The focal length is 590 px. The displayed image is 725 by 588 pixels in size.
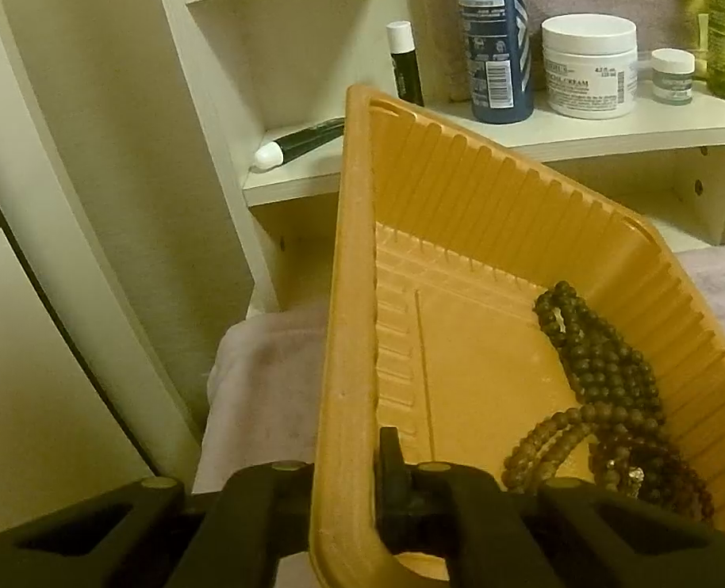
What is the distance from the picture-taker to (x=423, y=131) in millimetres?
297

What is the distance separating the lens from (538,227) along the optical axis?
0.330m

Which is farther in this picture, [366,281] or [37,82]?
[37,82]

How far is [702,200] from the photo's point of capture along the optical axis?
15.24 inches

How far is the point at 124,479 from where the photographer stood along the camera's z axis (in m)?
0.534

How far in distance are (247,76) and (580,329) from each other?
0.270 meters

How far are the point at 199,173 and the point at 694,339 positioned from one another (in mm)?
369

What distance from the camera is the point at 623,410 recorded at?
253 millimetres

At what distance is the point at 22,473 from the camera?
14.93 inches

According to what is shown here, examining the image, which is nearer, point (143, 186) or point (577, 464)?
point (577, 464)

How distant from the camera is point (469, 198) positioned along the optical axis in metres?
0.318

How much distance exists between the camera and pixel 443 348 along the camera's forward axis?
258 millimetres

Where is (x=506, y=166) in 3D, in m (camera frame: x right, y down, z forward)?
(0.079, -0.071, 0.313)

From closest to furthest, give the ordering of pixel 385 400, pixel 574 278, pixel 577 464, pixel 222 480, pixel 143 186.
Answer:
pixel 385 400
pixel 577 464
pixel 222 480
pixel 574 278
pixel 143 186

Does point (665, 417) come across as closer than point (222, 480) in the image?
Yes

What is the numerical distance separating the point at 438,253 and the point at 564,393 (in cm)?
10.4

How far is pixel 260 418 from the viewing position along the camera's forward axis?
326 millimetres

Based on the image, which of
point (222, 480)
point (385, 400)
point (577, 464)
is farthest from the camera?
point (222, 480)

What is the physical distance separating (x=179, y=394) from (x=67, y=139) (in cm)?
28.4

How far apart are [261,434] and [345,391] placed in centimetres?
21.3

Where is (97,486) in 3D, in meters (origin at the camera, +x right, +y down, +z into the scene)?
(-0.244, 0.177, 0.483)

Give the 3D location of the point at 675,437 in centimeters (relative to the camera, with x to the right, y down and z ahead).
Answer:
(15.2, 7.0, 25.1)

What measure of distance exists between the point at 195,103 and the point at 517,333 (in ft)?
0.705
